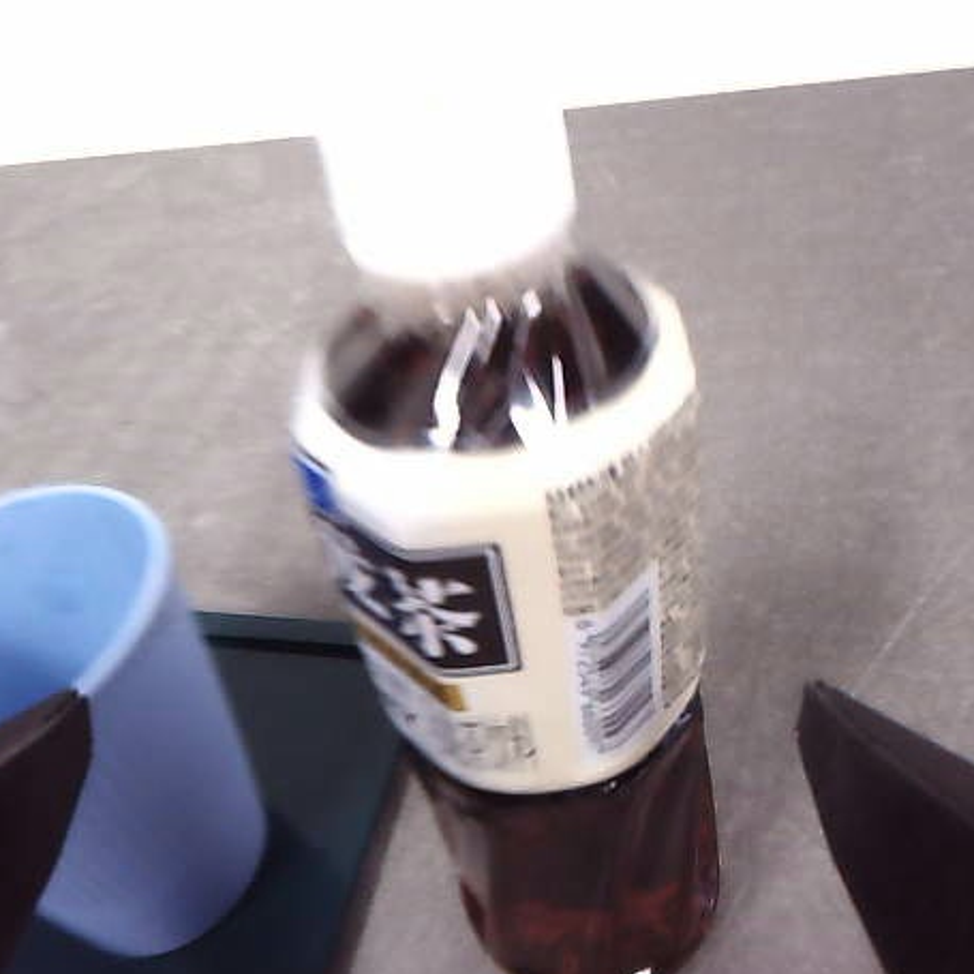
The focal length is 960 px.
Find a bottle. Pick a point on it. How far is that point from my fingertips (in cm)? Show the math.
Where the fingertips would meet: at (450, 716), depth ≈ 12.3 cm
Bottle: at (495, 414), depth ≈ 12.2 cm
Forward = object depth - fingertip depth = 12.2 - 12.3 = -0.1 cm
Right of the fingertips ≈ 0.6 cm
Down from the fingertips ≈ -3.9 cm
Distance = sqrt(forward^2 + right^2 + down^2) = sqrt((-0.1)^2 + 0.6^2 + (-3.9)^2) = 3.9 cm
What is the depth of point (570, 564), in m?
0.13
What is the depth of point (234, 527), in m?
0.38
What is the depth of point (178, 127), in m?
0.68
